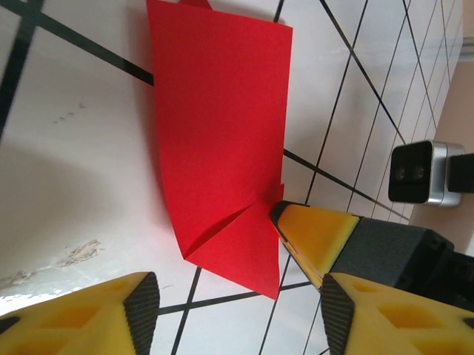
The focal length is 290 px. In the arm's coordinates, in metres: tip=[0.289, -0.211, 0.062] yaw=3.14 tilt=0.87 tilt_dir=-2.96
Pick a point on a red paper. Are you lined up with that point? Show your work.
Red paper: pixel (223, 63)
Where the gripper would land if it went straight down: (146, 233)
Offset right in the image: about 0.044 m
Offset up in the image: about 0.070 m
Image right, in the arm's axes = (cos(yaw), sin(yaw)) = (cos(3.14), sin(3.14)) = (-1.000, 0.002)
Image up, in the arm's axes = (-sin(yaw), cos(yaw)) = (-0.002, -1.000)
Move = offset right * image right + offset up * image up = 0.044 * (-1.000, 0.002) + 0.070 * (-0.002, -1.000) = (-0.044, -0.070) m
New position = tip + move = (0.289, -0.211) + (-0.044, -0.070) = (0.245, -0.281) m
Distance to move = sqrt((-0.044)^2 + (-0.070)^2) = 0.083 m
Lined up (within 0.02 m)? 0.083 >= 0.02, so no
